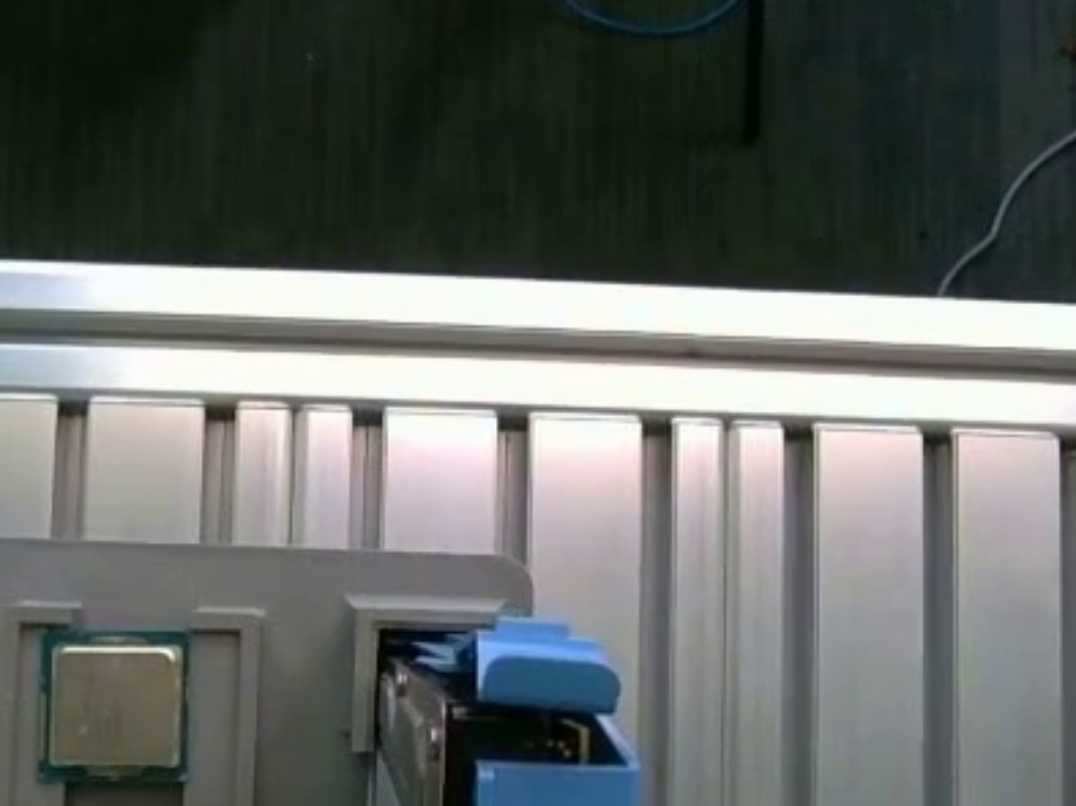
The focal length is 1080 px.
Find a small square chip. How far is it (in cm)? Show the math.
Location: (110, 684)
Opposite edges: (112, 778), (116, 634)
Size in the image = √((116 − 112)² + (778 − 634)²) = 144 px
Actual size ≈ 3.5 cm
Depth = focal length × actual size ÷ size in the image = 1080 × 3.5 ÷ 144 = 26.2 cm
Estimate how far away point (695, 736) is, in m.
0.291
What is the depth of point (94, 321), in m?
0.291
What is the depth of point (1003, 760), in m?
0.294
